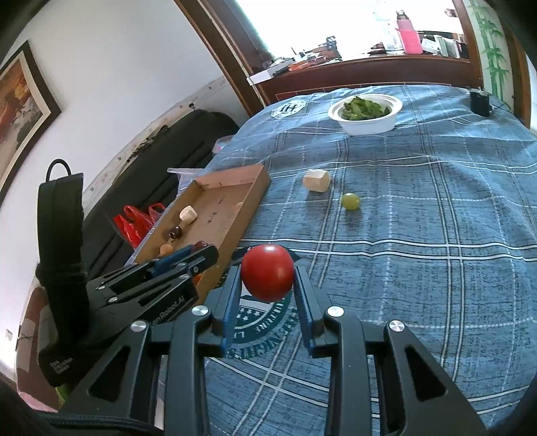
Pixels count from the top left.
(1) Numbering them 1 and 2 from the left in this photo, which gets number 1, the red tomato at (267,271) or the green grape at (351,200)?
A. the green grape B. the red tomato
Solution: B. the red tomato
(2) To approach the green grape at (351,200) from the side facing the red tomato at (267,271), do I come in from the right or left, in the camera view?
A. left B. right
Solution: A. left
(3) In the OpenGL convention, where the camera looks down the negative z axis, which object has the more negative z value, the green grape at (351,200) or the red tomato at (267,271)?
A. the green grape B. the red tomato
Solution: A. the green grape
